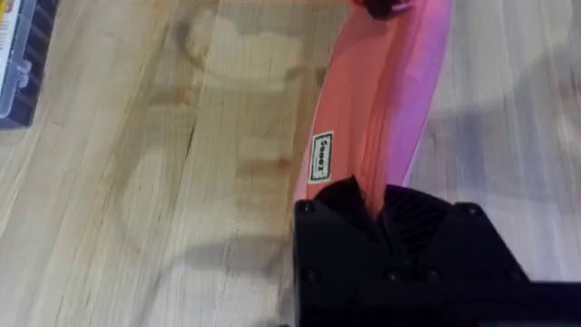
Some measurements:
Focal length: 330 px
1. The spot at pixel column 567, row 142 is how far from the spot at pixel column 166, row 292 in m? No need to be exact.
0.35 m
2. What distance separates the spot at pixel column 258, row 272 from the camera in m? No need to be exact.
0.25 m
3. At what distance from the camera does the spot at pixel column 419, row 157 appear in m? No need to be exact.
0.28 m
